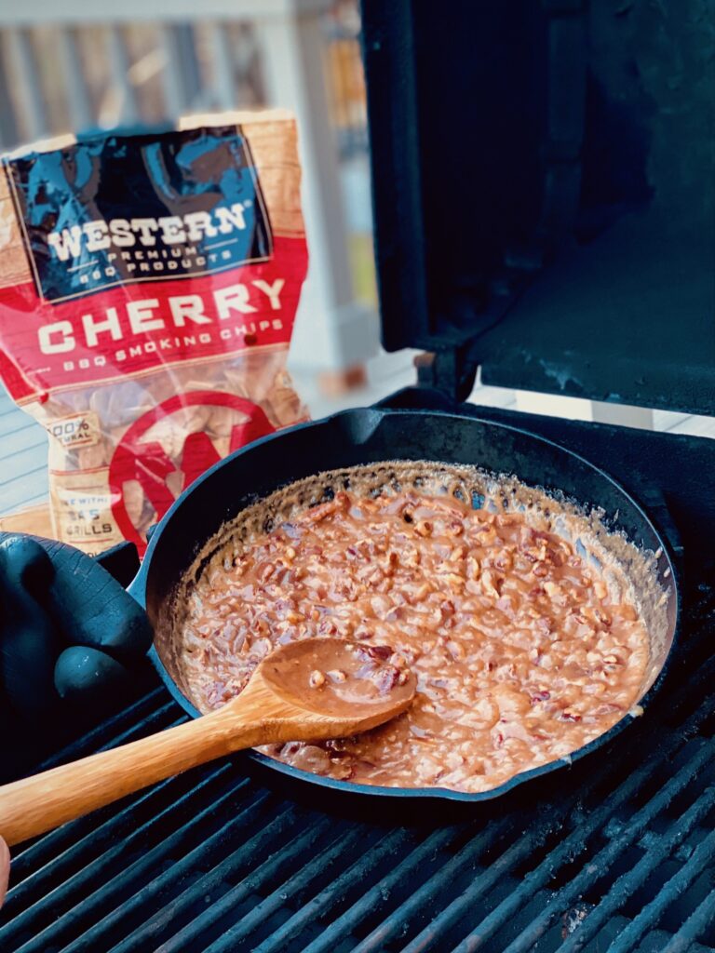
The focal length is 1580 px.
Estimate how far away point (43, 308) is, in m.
0.815
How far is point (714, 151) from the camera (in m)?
0.830
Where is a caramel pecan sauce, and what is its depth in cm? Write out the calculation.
Position in the image: (440, 622)
Opposite edges: (193, 595), (642, 675)
Size in the image = √((642 − 193)² + (675 − 595)²) = 456 px
Physical size ≈ 21.2 cm
Depth = focal length × physical size / size in the image = 1580 × 21.2 / 456 = 73.5 cm
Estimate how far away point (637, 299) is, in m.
0.832
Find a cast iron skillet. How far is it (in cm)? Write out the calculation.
Position in the image: (358, 449)
Opposite edges: (145, 557), (652, 526)
Size in the image = √((652 − 145)² + (557 − 526)²) = 508 px
Physical size ≈ 25.3 cm
Depth = focal length × physical size / size in the image = 1580 × 25.3 / 508 = 78.7 cm
